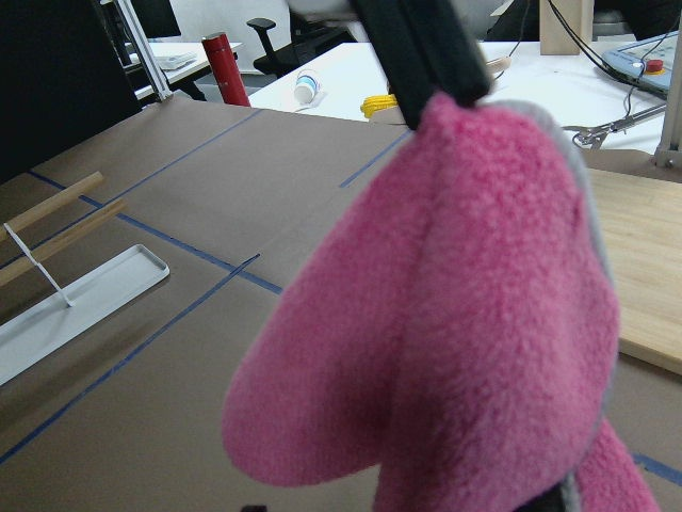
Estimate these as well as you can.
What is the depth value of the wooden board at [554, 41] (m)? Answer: Its depth is about 1.188 metres.
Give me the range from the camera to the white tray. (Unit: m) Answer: I'd estimate 0.629 metres.
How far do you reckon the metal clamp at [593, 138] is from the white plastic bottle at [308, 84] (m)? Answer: I'd say 0.757 metres.
